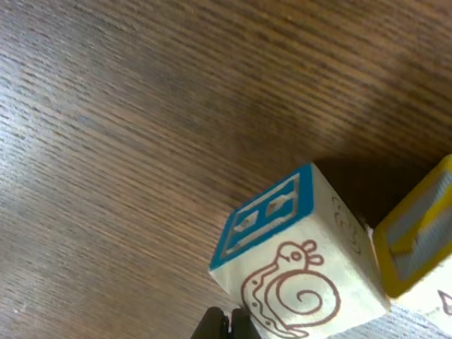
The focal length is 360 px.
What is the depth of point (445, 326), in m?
0.074
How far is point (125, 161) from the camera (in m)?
0.108
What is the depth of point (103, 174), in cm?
11.2
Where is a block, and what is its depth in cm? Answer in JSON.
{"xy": [292, 267], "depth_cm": 7.8}
